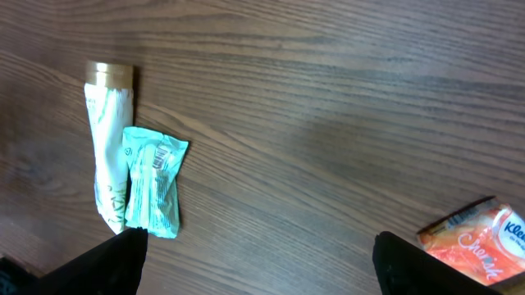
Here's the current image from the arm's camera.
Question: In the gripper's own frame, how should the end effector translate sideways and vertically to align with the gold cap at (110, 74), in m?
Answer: left by 0.162 m, up by 0.023 m

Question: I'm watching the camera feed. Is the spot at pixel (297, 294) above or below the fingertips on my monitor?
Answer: below

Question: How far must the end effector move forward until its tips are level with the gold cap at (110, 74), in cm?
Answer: approx. 21.6 cm

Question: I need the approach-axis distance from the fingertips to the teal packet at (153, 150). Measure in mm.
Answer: approx. 199 mm

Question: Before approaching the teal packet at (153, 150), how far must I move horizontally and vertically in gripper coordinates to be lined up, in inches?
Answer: left by 4.8 in, down by 2.3 in

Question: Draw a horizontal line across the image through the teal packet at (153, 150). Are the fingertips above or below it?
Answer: below

